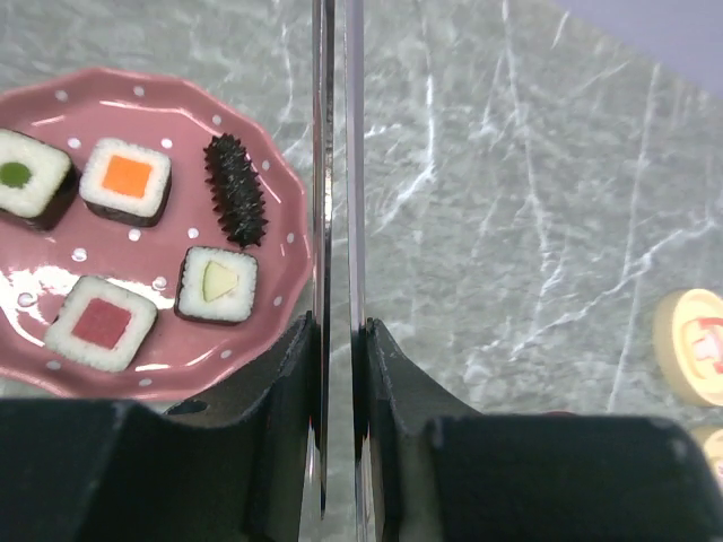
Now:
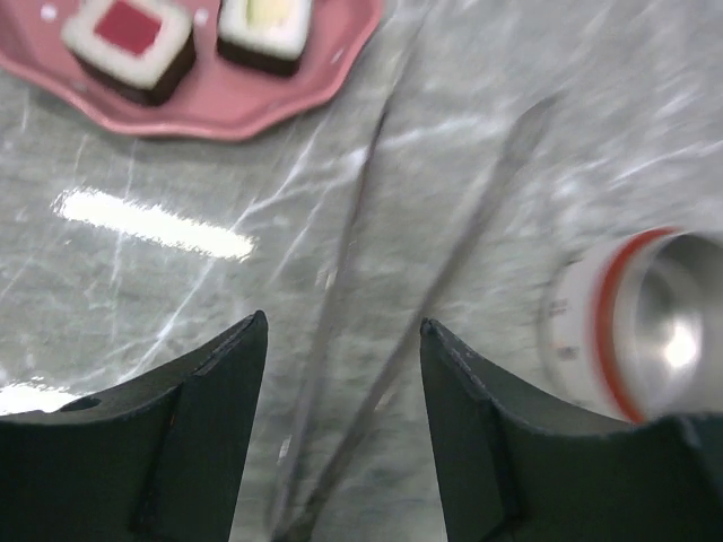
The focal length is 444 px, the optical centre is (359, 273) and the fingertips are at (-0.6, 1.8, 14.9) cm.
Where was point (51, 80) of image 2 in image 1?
[27, 373]
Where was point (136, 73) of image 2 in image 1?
[110, 361]
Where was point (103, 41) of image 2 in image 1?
[81, 341]
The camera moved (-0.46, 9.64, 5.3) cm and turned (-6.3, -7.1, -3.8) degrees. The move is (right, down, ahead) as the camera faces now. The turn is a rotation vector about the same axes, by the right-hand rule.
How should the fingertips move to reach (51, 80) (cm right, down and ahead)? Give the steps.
In image 1: (27, 373)
Lens distortion: small
With the camera's turn undone = (27, 373) rotated by (6.3, 7.1, 3.8) degrees = (106, 299)
Shift in y = 299 - 80 = 219 px
Pixels from centre = 299 - 273 = 26 px
Depth = (focal length * move down - pixels from centre * move ahead) / shift = (444 * 9.64 - 26 * 5.3) / 219 = (4280.16 - 137.8) / 219 = 4142.36 / 219 = 18.9 cm
Right of the camera ~ -13.3 cm
Down from the camera ~ -8.4 cm
From the fingertips = (right, down, depth) - fingertips = (-13.3, -8.4, 18.9) - (-0.6, 1.8, 14.9) = (-12.7, -10.2, 4.0) cm
Would the fingertips close on that exact spot? no
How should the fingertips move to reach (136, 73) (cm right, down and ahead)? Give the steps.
In image 1: (110, 361)
Lens distortion: small
With the camera's turn undone = (110, 361) rotated by (6.3, 7.1, 3.8) degrees = (177, 294)
Shift in y = 294 - 73 = 221 px
Pixels from centre = 294 - 273 = 21 px
Depth = (focal length * move down - pixels from centre * move ahead) / shift = (444 * 9.64 - 21 * 5.3) / 221 = (4280.16 - 111.3) / 221 = 4168.86 / 221 = 18.9 cm
Right of the camera ~ -9.7 cm
Down from the camera ~ -8.6 cm
From the fingertips = (right, down, depth) - fingertips = (-9.7, -8.6, 18.9) - (-0.6, 1.8, 14.9) = (-9.1, -10.4, 4.0) cm
Would the fingertips close on that exact spot? no
